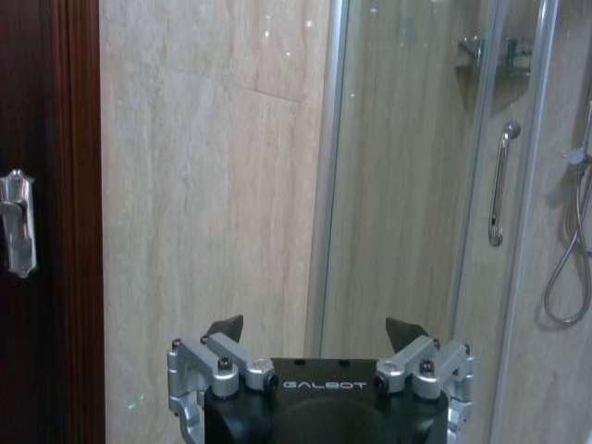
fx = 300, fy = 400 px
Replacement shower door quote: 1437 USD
Along the viewing direction, how far away is the chrome pull handle located at (499, 184) (inches)?

20.2 inches

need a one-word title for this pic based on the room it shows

Bathroom

For this image, determine the depth of the chrome door handle located at (16, 223). Use inches.

21.4 inches

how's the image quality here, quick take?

A bit soft and dim

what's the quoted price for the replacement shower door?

The replacement shower door is quoted at 1437 USD.

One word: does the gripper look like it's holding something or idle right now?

Idle

